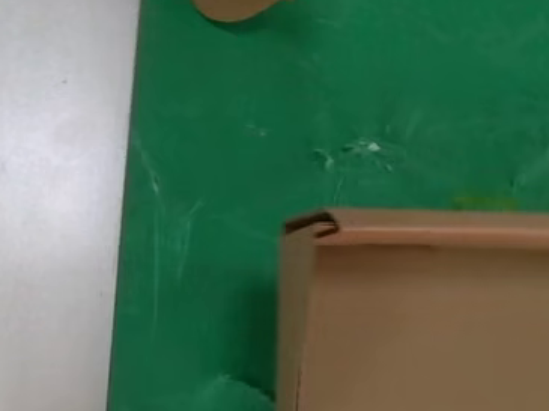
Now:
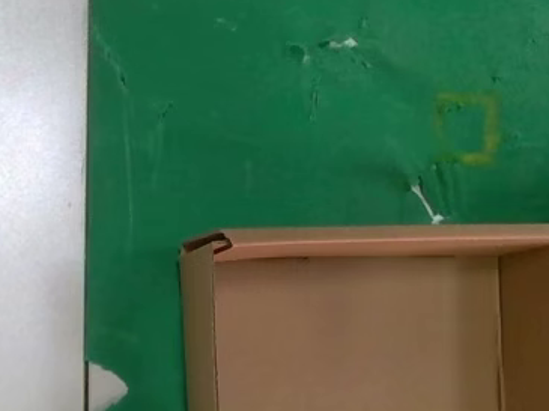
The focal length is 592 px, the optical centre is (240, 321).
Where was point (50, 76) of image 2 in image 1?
[90, 176]
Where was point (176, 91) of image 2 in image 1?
[205, 191]
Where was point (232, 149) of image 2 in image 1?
[254, 246]
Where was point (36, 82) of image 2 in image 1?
[78, 181]
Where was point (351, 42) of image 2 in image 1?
[373, 147]
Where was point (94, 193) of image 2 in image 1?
[122, 284]
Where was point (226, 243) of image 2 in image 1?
moved
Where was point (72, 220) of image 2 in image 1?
[102, 308]
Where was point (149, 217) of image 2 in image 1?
[172, 308]
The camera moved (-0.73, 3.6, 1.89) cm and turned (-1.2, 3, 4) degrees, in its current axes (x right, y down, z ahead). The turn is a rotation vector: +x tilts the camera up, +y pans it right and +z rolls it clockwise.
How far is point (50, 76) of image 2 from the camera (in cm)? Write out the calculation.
Same point in image 1: (90, 176)
Lens distortion: small
Corrected for the turn = (90, 176) rotated by (1.2, -3, -4) degrees = (45, 173)
Parallax in y = 173 − 76 = 97 px
Pixels from centre = 173 − 321 = -148 px
Depth = (focal length × move down − pixels from centre × move ahead) / parallax = (592 × 3.6 − (-148) × 1.89) / 97 = (2131.2 − (-279.72)) / 97 = 2410.92 / 97 = 24.9 cm
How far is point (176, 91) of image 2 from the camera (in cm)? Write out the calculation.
Same point in image 1: (205, 191)
Lens distortion: small
Corrected for the turn = (205, 191) rotated by (1.2, -3, -4) degrees = (164, 181)
Parallax in y = 181 − 91 = 90 px
Pixels from centre = 181 − 321 = -140 px
Depth = (focal length × move down − pixels from centre × move ahead) / parallax = (592 × 3.6 − (-140) × 1.89) / 90 = (2131.2 − (-264.6)) / 90 = 2395.8 / 90 = 26.6 cm
